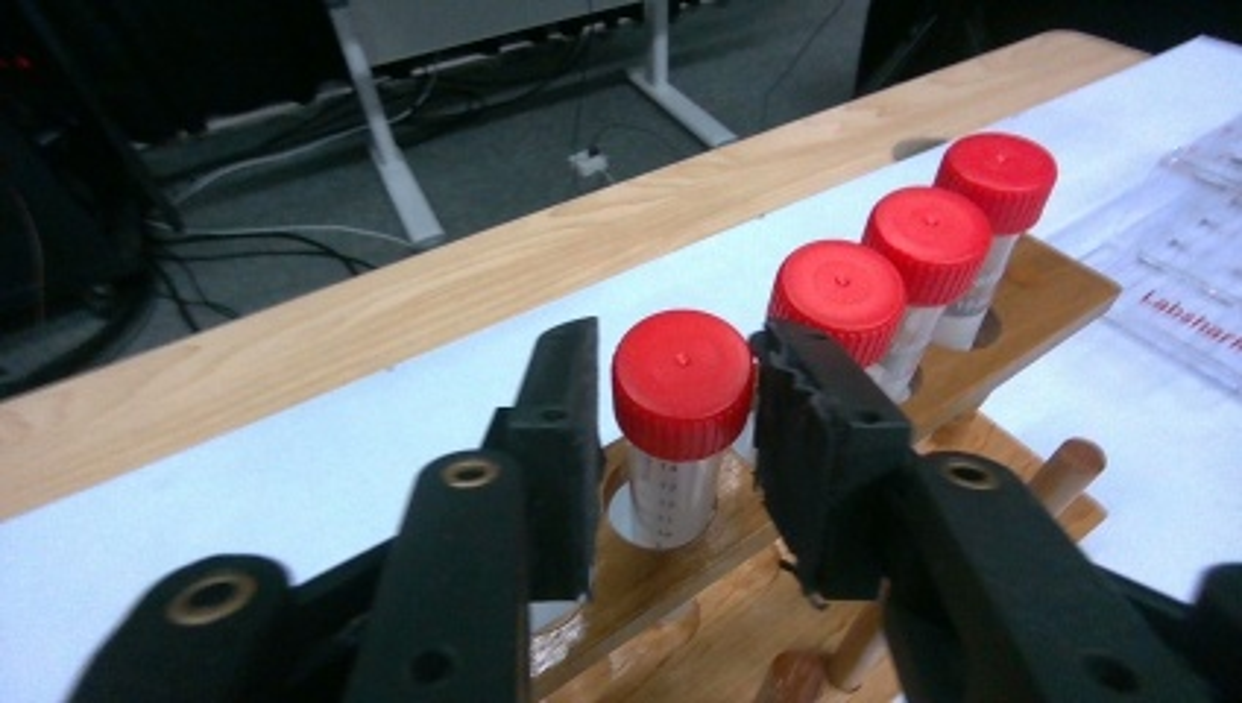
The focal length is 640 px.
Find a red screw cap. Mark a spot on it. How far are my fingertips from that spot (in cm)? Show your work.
Where the fingertips would meet: at (675, 394), depth ≈ 11.4 cm
Red screw cap: at (839, 291), depth ≈ 8.9 cm
Ahead = object depth − fingertip depth = 8.9 − 11.4 = -2.5 cm
Right of the fingertips ≈ 2.1 cm
Down from the fingertips ≈ -1.6 cm
Total distance = √(ahead² + right² + down²) = √((-2.5)² + 2.1² + (-1.6)²) = 3.6 cm
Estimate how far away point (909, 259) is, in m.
0.108
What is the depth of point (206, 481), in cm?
23.9
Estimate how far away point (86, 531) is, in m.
0.227
